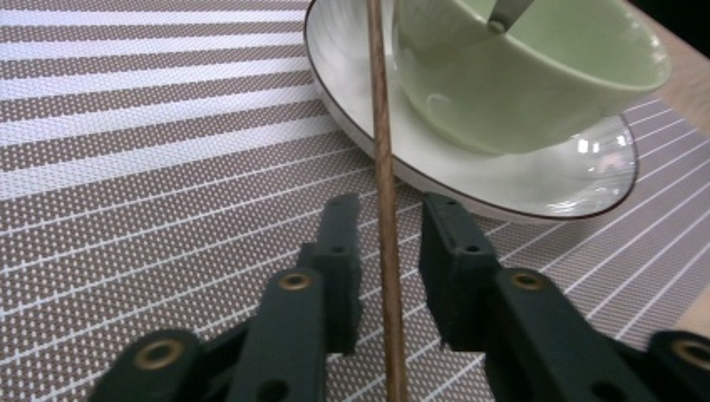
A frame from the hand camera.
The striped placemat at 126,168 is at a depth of 0.132 meters.
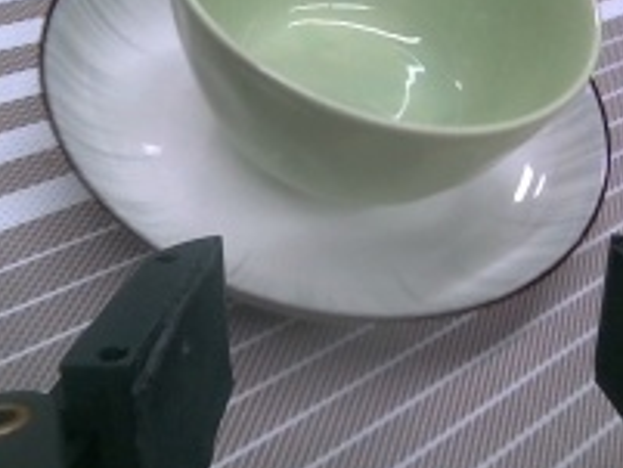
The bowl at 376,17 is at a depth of 0.246 meters.
